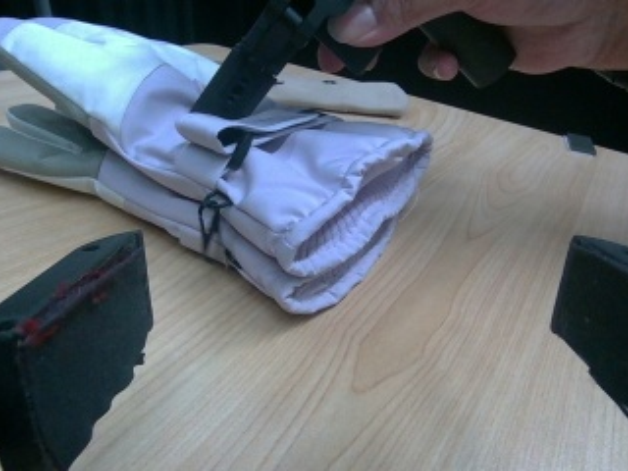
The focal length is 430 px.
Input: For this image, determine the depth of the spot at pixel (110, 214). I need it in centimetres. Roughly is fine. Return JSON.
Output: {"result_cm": 23}
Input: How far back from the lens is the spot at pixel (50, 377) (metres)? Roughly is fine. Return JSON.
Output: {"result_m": 0.06}
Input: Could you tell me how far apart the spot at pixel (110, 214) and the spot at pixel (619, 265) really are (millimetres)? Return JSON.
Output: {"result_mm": 228}
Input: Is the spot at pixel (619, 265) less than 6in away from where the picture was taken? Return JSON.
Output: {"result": true}
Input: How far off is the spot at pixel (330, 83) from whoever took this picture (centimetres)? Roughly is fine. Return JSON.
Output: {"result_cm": 44}
